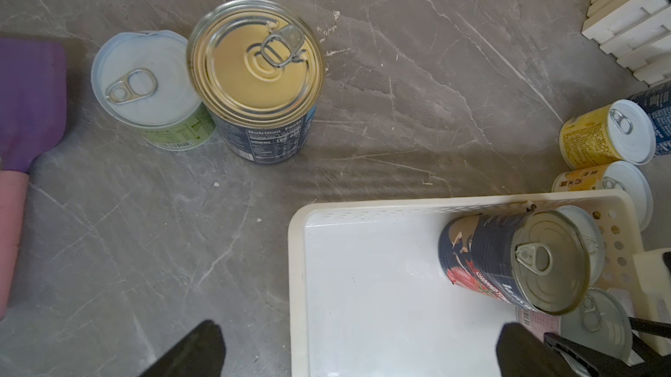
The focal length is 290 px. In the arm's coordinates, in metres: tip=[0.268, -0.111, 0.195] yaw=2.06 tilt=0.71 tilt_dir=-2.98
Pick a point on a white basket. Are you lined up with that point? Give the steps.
White basket: at (395, 336)
Going straight down, the gripper lands at: (302, 272)
Error right in the picture ≈ 0.092 m
Error up in the picture ≈ -0.060 m
Picture right, in the arm's axes = (cos(yaw), sin(yaw)) = (cos(2.06), sin(2.06)) = (-0.470, 0.883)
Picture up, in the arm's axes = (-sin(yaw), cos(yaw)) = (-0.883, -0.470)
Move = error right × picture right + error up × picture up = 0.092 × (-0.470, 0.883) + (-0.060) × (-0.883, -0.470) = (0.010, 0.109) m
New position = tip + move = (0.268, -0.111) + (0.010, 0.109) = (0.278, -0.002) m
Distance to move = √(0.010² + 0.109²) = 0.109 m
Lined up (within 0.02 m)? 0.109 ≥ 0.02, so no
